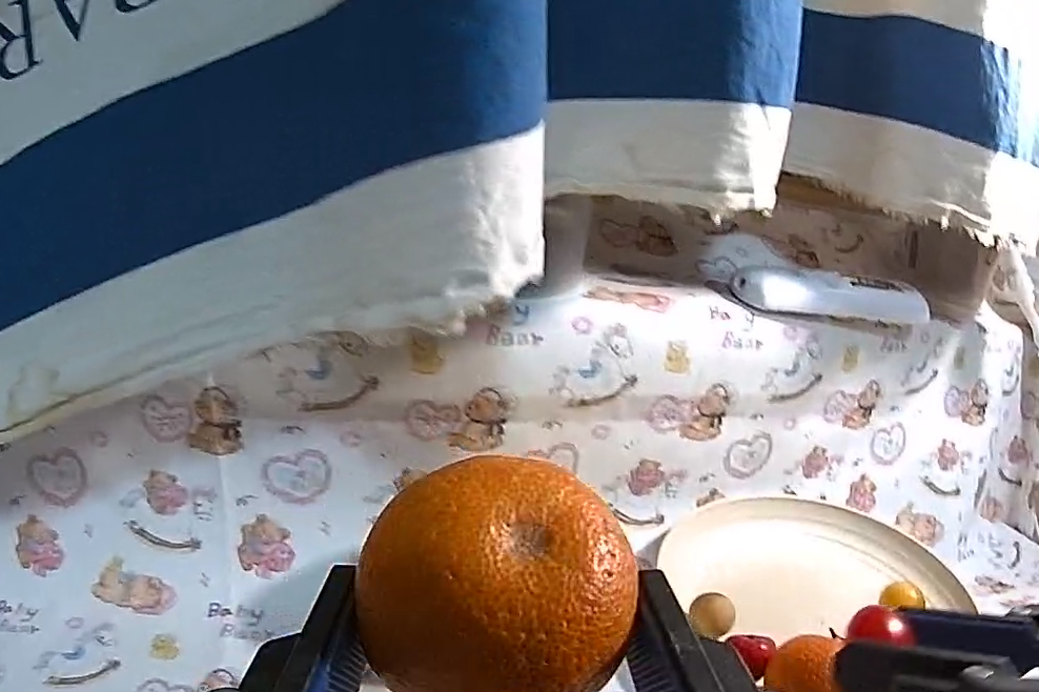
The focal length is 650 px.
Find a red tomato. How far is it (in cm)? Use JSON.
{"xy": [876, 622], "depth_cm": 16.9}
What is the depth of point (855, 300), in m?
0.340
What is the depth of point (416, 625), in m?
0.093
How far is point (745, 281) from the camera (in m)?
0.347
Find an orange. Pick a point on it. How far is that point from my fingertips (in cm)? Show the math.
Where the fingertips would meet: at (489, 583), depth: about 13.1 cm
Orange: at (496, 578), depth: about 9.4 cm
Forward = object depth - fingertip depth = 9.4 - 13.1 = -3.7 cm
Right of the fingertips: about 0.1 cm
Down from the fingertips: about -1.0 cm
Straight-line distance = sqrt(forward^2 + right^2 + down^2) = sqrt((-3.7)^2 + 0.1^2 + (-1.0)^2) = 3.8 cm
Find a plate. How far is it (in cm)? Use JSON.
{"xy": [795, 565], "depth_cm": 34.9}
